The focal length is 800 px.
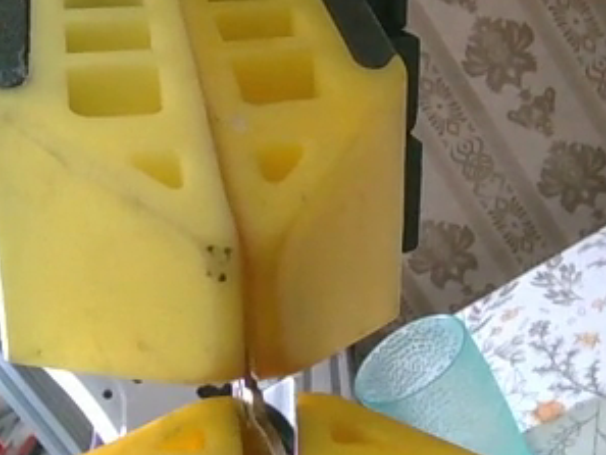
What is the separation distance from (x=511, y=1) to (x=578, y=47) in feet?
0.247

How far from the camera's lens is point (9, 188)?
3.24 inches

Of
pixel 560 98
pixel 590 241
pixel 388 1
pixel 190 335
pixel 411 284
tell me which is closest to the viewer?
pixel 190 335

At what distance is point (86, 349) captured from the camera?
84 mm

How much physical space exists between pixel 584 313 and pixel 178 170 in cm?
57.4

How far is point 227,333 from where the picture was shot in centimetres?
7.3

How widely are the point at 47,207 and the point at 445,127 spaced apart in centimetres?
68.5

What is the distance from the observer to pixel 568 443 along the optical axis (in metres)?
0.506

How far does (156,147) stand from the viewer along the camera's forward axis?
0.078 m

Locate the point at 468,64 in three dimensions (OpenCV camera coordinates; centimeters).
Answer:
(14.9, -14.8, 72.0)

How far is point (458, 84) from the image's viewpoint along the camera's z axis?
72.7cm

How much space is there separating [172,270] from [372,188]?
0.083ft

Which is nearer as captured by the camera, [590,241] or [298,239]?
[298,239]

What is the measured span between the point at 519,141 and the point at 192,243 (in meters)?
0.711

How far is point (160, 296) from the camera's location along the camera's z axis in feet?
0.245

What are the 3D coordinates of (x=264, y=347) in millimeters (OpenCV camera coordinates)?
(-4, 11, 75)

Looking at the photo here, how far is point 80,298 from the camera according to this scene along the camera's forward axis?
8.2cm

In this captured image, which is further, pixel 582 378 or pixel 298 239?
pixel 582 378

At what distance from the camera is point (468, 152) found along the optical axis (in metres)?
0.748

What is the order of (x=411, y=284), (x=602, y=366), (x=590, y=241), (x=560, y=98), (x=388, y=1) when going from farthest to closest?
1. (x=411, y=284)
2. (x=560, y=98)
3. (x=590, y=241)
4. (x=602, y=366)
5. (x=388, y=1)

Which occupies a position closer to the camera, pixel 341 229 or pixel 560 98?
pixel 341 229

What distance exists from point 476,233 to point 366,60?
27.51 inches

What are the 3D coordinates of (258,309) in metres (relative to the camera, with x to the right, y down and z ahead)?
(-0.004, 0.007, 0.073)
